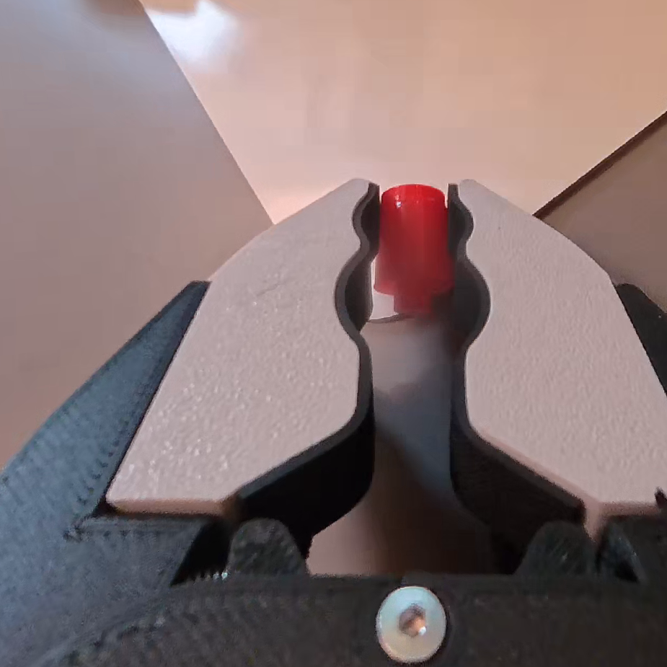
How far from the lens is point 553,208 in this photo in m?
0.134

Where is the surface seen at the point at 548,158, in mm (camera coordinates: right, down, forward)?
(54, -44, 134)

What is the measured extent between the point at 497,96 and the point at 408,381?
7.7 centimetres

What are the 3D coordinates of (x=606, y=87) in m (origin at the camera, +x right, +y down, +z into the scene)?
(0.068, -0.062, 0.128)

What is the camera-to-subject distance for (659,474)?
0.216ft

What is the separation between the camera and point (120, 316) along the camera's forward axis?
0.187m

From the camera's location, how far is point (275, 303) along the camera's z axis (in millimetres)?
93

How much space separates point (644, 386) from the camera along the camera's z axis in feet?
0.245

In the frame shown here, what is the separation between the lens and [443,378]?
14.2 cm

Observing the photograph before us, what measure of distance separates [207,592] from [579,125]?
0.411 ft

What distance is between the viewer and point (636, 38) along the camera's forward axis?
0.126m

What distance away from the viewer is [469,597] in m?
0.056

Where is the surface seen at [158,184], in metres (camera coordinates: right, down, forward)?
(-0.054, -0.049, 0.188)

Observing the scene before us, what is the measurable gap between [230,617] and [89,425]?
33mm

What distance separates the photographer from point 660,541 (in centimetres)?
6.1
